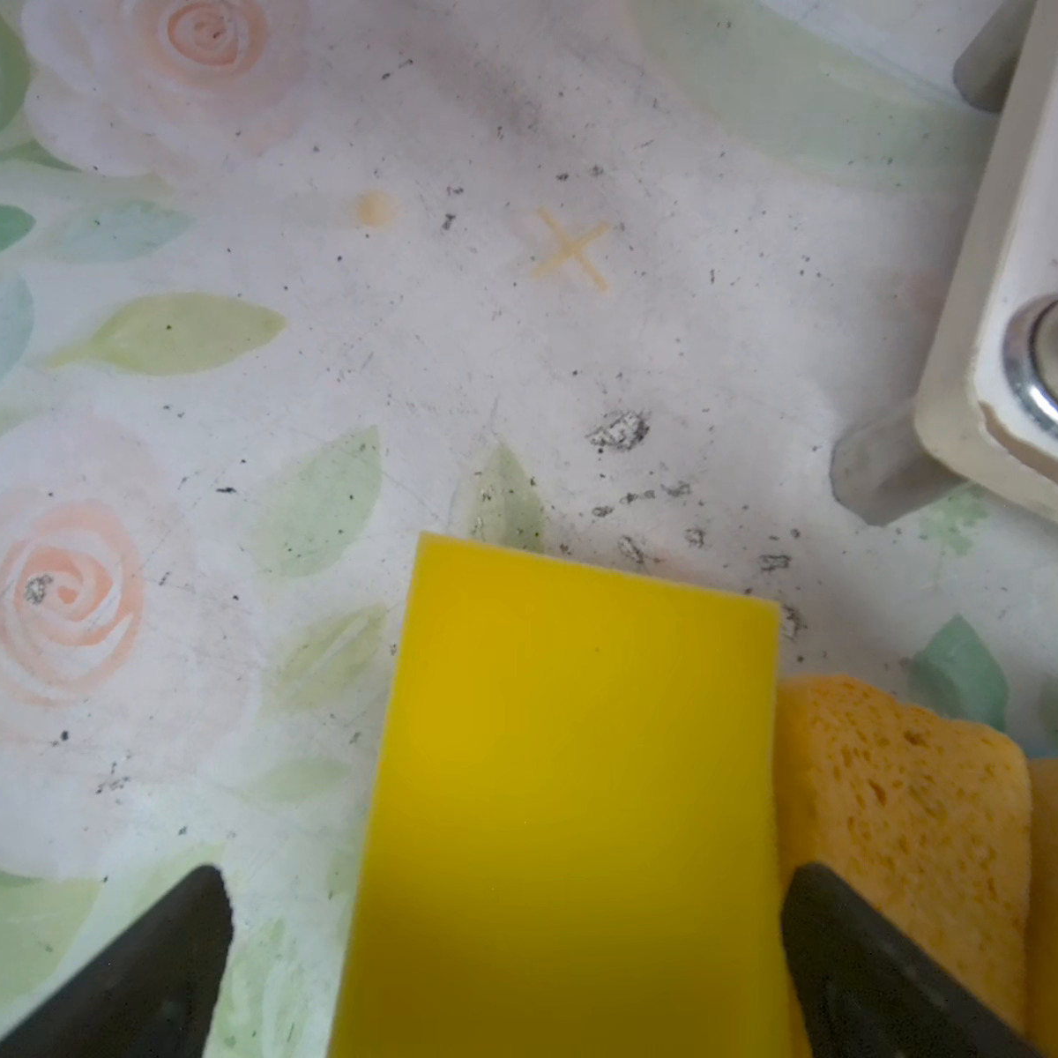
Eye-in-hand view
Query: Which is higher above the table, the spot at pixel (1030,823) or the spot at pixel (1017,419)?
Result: The one that's higher is the spot at pixel (1017,419).
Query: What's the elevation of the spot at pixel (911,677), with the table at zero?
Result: The spot at pixel (911,677) is 0 cm above the table.
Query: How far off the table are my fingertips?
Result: The fingertips are 6 cm off the table.
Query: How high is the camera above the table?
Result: The camera is 17 cm above the table.
